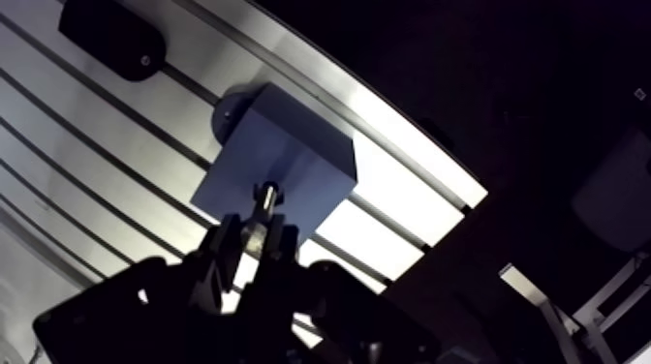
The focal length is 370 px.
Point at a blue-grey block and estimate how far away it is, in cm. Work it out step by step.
Location: (286, 148)
Edges: (228, 140), (332, 211)
Span in pixels = sqrt((332 - 228)^2 + (211 - 140)^2) = 126 px
Physical span: about 7.3 cm
Depth = focal length * physical span / span in pixels = 370 * 7.3 / 126 = 21.4 cm
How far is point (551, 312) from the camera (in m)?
1.585
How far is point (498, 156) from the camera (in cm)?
125.3
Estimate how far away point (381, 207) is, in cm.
29.8
